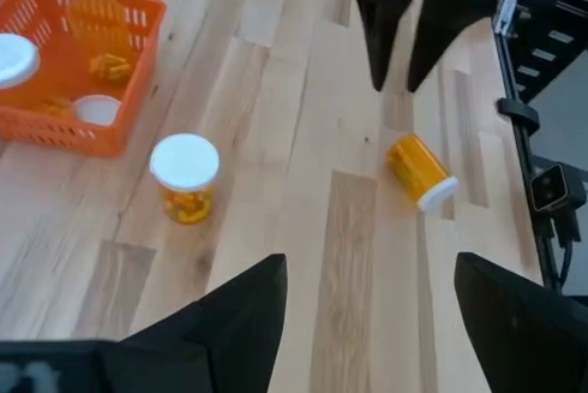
If a gripper meant to grasp the rightmost of the pill bottle at (184, 158) or the round white cap at (442, 191) in the image slipped onto the other one, which did it end up grasping?
Answer: The pill bottle.
Looking from the camera, where would a wedge on the pill bottle at (184, 158) stop it from drifting sideways into the round white cap at (442, 191), right or left?
Answer: Right.
